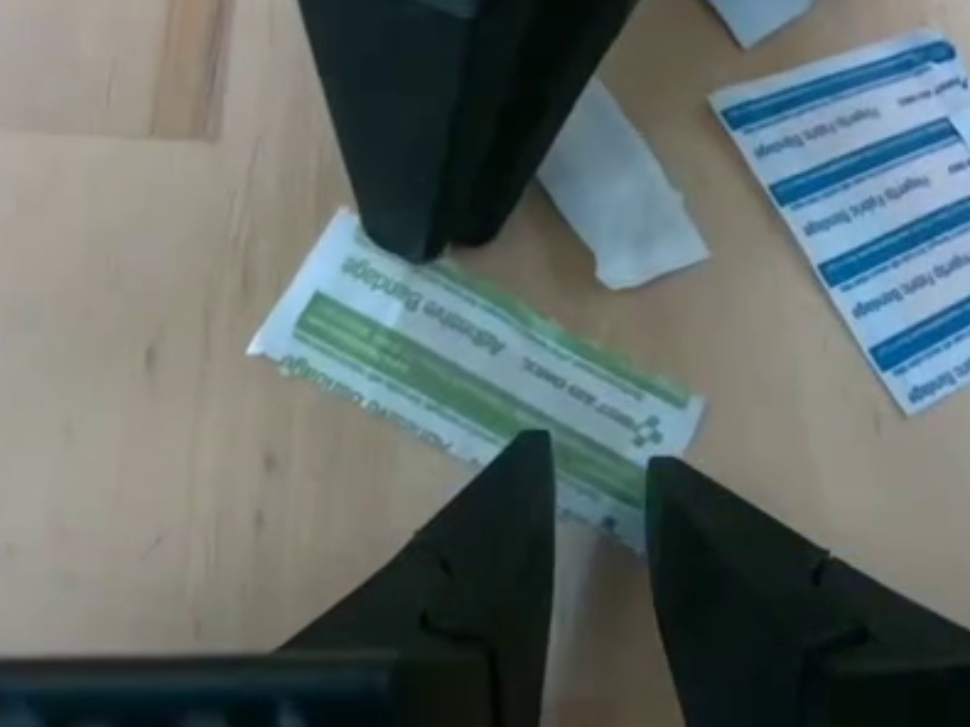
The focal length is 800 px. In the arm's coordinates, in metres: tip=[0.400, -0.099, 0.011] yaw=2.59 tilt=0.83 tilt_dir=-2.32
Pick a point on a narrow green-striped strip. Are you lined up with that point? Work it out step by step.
Narrow green-striped strip: pixel (465, 367)
Going straight down, the gripper lands at: (595, 487)
Offset right in the image ~ -0.019 m
Offset up in the image ~ 0.015 m
Image right, in the arm's axes = (cos(yaw), sin(yaw)) = (cos(2.59), sin(2.59)) = (-0.852, 0.524)
Image up, in the arm's axes = (-sin(yaw), cos(yaw)) = (-0.524, -0.852)
Move = offset right * image right + offset up * image up = -0.019 * (-0.852, 0.524) + 0.015 * (-0.524, -0.852) = (0.008, -0.023) m
Target = tip + move = (0.400, -0.099) + (0.008, -0.023) = (0.408, -0.122) m
Distance to move = sqrt(0.008**2 + (-0.023)**2) = 0.024 m
Lined up (within 0.02 m)? 0.024 >= 0.02, so no
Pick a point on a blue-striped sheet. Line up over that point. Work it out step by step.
Blue-striped sheet: pixel (885, 192)
Going straight down, the gripper lands at: (595, 487)
Offset right in the image ~ 0.054 m
Offset up in the image ~ 0.054 m
Image right, in the arm's axes = (cos(yaw), sin(yaw)) = (cos(2.59), sin(2.59)) = (-0.852, 0.524)
Image up, in the arm's axes = (-sin(yaw), cos(yaw)) = (-0.524, -0.852)
Move = offset right * image right + offset up * image up = 0.054 * (-0.852, 0.524) + 0.054 * (-0.524, -0.852) = (-0.074, -0.018) m
Target = tip + move = (0.400, -0.099) + (-0.074, -0.018) = (0.326, -0.117) m
Distance to move = sqrt((-0.074)**2 + (-0.018)**2) = 0.076 m
Lined up already (within 0.02 m)? 0.076 >= 0.02, so no
